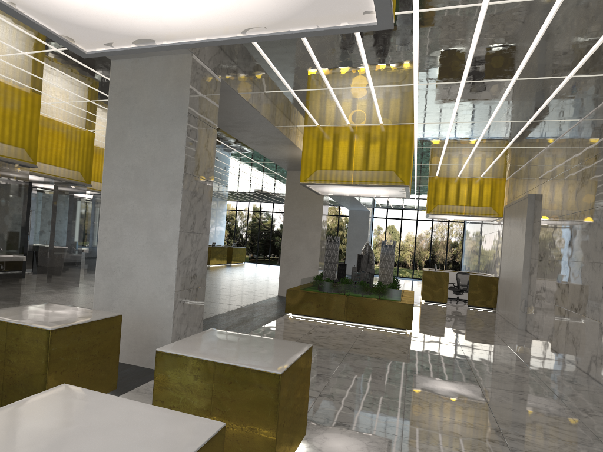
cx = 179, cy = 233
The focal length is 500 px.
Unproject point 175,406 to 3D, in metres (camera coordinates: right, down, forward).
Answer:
(-0.05, 1.71, 4.97)

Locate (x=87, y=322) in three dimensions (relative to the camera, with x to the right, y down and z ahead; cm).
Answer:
(-115, 111, 628)

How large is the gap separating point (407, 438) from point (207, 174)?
209 inches

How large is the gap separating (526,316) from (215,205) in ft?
103

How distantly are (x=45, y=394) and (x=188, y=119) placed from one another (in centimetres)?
590

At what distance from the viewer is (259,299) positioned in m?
19.5

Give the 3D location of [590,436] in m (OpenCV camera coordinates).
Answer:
(5.61, 2.77, 6.87)

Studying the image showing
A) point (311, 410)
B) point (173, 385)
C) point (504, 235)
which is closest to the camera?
point (173, 385)

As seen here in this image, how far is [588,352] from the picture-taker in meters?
10.8

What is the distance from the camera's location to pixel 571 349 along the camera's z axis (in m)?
11.9

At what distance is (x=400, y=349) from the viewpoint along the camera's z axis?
11829 mm

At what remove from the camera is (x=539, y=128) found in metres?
13.5

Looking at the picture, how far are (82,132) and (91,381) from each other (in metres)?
13.5

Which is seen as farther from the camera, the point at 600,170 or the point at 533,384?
the point at 600,170

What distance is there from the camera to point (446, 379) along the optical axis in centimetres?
938

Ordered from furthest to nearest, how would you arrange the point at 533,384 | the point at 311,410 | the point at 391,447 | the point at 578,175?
1. the point at 578,175
2. the point at 533,384
3. the point at 311,410
4. the point at 391,447

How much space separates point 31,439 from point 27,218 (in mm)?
18614

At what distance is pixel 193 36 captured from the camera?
15.1 feet

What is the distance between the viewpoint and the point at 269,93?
1219 cm

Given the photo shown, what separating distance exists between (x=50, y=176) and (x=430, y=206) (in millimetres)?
17447

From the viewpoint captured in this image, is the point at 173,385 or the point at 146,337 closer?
the point at 173,385

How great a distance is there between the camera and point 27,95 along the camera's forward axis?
13.6 meters
